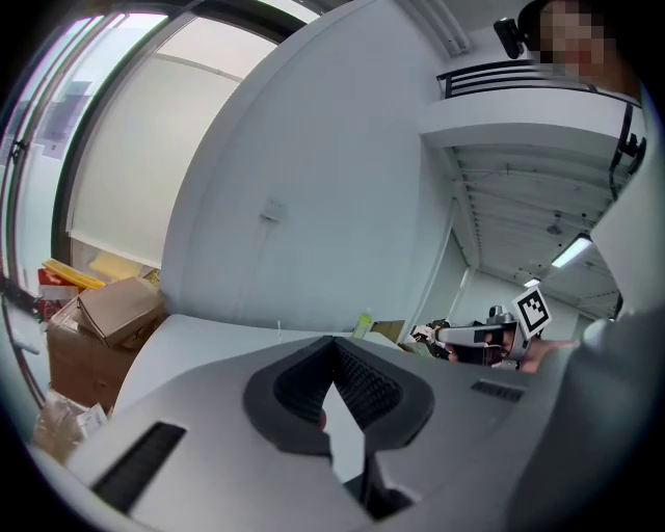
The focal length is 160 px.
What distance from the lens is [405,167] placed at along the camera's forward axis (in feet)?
3.371

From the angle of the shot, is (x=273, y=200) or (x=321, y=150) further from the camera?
(x=321, y=150)

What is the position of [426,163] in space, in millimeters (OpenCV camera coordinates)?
(875, -935, 1182)

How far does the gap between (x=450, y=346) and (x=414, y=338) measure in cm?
262.3

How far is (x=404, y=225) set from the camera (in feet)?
3.935

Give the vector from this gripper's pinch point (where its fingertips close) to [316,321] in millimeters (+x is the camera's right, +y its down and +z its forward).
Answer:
(-105, 301, 821)

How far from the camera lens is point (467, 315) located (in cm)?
440.6

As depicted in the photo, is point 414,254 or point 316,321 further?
point 414,254

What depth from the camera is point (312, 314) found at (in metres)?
0.896

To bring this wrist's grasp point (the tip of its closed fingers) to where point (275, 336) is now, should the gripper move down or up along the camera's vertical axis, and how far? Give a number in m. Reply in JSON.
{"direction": "down", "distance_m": 0.275}

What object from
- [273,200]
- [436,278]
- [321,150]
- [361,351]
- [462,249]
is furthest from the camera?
[462,249]

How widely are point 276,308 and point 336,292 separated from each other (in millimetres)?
369

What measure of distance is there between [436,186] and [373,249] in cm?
117.0

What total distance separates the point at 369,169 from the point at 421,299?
1738 mm

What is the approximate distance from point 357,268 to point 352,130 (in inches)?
32.42

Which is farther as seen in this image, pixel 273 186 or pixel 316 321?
pixel 316 321

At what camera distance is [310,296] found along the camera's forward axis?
0.853 metres

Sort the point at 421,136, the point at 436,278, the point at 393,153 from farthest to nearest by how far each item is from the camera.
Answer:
the point at 436,278 → the point at 421,136 → the point at 393,153

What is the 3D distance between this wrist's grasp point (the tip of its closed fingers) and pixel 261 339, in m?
0.628

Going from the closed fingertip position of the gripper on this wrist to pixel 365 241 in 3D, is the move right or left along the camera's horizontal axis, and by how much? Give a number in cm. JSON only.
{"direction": "right", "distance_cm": 20.2}

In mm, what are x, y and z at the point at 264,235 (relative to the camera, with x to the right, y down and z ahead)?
(-287, -123, 630)

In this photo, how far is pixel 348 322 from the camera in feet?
3.666

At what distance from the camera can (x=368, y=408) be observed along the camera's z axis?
0.066 metres

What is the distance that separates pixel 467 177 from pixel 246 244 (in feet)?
8.251

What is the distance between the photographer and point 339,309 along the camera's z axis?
1.015 metres

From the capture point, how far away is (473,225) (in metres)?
2.416

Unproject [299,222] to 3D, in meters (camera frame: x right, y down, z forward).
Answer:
(-0.150, -0.192, 0.707)
